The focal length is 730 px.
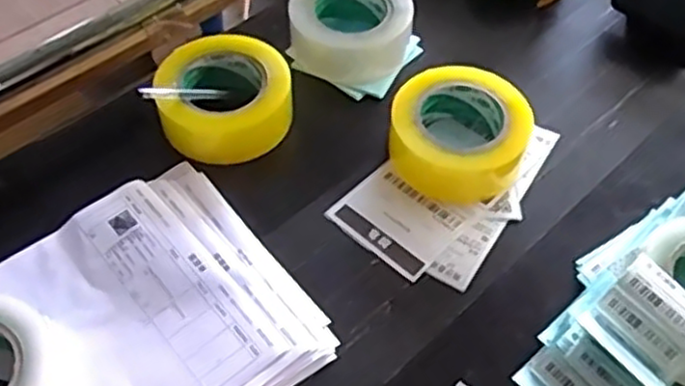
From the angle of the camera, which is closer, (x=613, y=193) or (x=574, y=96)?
(x=613, y=193)

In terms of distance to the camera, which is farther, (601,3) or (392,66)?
(601,3)

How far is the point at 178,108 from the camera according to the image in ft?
1.935

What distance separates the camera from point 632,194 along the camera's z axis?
627 mm

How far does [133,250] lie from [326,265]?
14.9cm

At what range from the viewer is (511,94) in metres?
0.639

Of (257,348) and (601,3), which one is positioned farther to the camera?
(601,3)

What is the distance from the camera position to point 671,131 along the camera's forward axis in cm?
67.2

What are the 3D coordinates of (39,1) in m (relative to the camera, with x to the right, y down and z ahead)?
(-0.252, -0.159, 0.602)

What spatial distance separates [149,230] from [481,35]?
0.402m

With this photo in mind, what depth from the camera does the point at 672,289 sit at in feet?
1.683

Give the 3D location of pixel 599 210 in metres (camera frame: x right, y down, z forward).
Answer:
(0.218, 0.015, 0.617)

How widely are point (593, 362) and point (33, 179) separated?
46.1 centimetres

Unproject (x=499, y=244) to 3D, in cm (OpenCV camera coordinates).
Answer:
(12.9, 4.3, 59.8)

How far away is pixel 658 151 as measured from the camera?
658 mm

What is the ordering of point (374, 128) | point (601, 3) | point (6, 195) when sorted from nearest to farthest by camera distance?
point (6, 195) → point (374, 128) → point (601, 3)

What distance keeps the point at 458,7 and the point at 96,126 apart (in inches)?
15.30

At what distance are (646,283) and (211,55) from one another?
392mm

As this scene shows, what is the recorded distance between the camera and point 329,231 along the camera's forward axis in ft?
1.959

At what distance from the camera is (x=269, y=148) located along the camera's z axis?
63.0 cm

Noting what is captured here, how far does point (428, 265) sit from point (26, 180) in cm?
33.5

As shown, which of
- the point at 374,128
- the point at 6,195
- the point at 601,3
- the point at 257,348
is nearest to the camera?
the point at 257,348

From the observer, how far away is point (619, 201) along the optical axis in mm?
623
